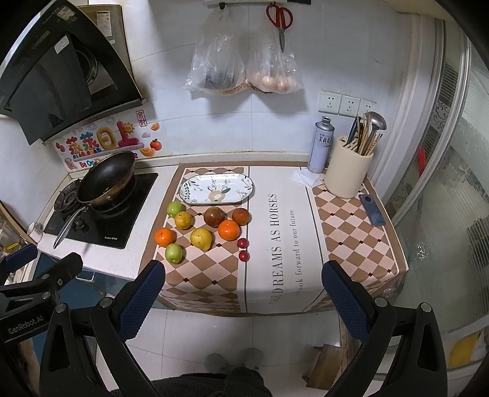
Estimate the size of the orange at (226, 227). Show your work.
Real size ≈ 6.6 cm
Opposite edges: (221, 222), (236, 238)
Apparent size = sqrt((236 - 221)^2 + (238 - 222)^2) = 22 px
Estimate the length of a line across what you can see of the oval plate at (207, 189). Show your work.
Real size ≈ 28.4 cm
Opposite edges: (179, 191), (253, 187)
Apparent size = sqrt((253 - 179)^2 + (191 - 187)^2) = 74 px
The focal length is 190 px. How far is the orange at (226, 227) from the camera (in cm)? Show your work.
Depth = focal length * real size / apparent size = 190 * 6.6 / 22 = 57.0 cm
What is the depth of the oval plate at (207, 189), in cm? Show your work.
Depth = focal length * real size / apparent size = 190 * 28.4 / 74 = 72.9 cm
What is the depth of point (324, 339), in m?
0.918
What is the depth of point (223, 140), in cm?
77.7
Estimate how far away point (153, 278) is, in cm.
9.5
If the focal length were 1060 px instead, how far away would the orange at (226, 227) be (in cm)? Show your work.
Depth = focal length * real size / apparent size = 1060 * 6.6 / 22 = 318.0 cm
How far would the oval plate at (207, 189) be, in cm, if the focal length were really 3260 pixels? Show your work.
Depth = focal length * real size / apparent size = 3260 * 28.4 / 74 = 1251.1 cm
